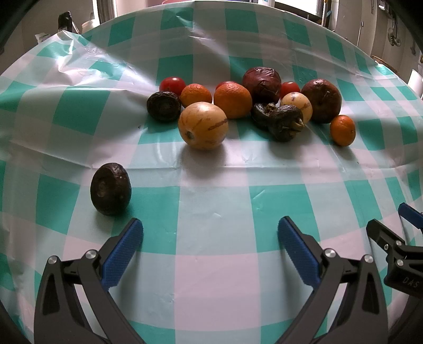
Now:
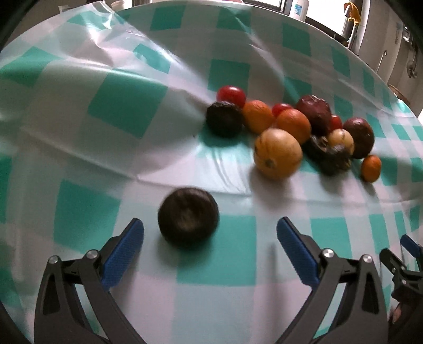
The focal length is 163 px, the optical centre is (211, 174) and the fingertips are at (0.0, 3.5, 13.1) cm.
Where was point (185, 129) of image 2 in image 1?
[130, 122]
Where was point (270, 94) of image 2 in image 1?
[217, 76]
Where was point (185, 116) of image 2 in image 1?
[128, 111]
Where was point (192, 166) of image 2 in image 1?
[133, 151]
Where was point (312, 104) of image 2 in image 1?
[253, 75]
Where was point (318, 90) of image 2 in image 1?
[271, 63]
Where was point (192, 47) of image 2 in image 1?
[141, 52]
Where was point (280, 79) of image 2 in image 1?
[225, 60]
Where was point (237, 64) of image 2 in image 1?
[181, 57]
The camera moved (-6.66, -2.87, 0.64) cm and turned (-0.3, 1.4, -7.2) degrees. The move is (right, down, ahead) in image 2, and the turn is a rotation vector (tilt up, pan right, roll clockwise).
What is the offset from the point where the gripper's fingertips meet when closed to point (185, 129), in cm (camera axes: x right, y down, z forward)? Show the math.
Match in image 1: (130, 122)
Lens distortion: too large to triangulate
Estimated depth ≈ 16.3 cm
Right of the camera = (x - centre x) × depth / focal length = (185 - 211) × 16.3 / 163 = -2.6 cm
Down from the camera = (y - centre y) × depth / focal length = (129 - 174) × 16.3 / 163 = -4.5 cm
From the fingertips = (right, down, depth) - fingertips = (-2.6, -4.5, 16.3) - (0.0, 3.5, 13.1) = (-2.6, -8.0, 3.2) cm
Would the fingertips close on that exact spot? no
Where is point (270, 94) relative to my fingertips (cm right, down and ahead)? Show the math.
Match in image 1: (217, 76)
Lens distortion: too large to triangulate
Estimated depth ≈ 20.6 cm
Right of the camera ≈ 8.6 cm
Down from the camera ≈ -11.7 cm
From the fingertips = (right, down, depth) - fingertips = (8.6, -11.7, 20.6) - (0.0, 3.5, 13.1) = (8.6, -15.2, 7.5) cm
Would the fingertips close on that exact spot? no
